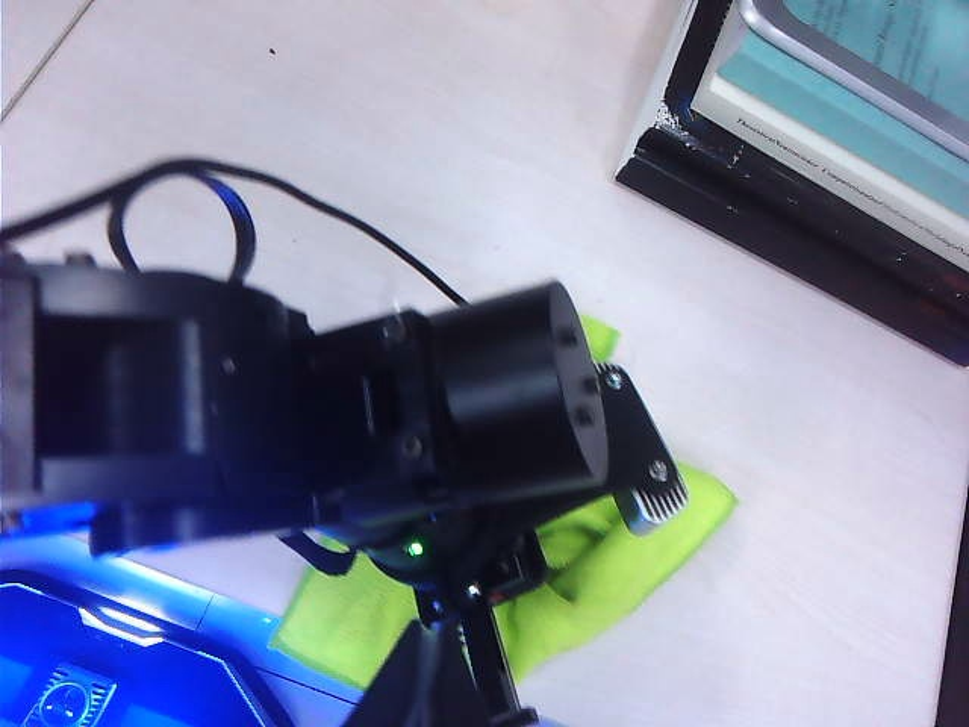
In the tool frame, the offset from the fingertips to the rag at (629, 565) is 7 cm right, 19 cm down and 18 cm forward.
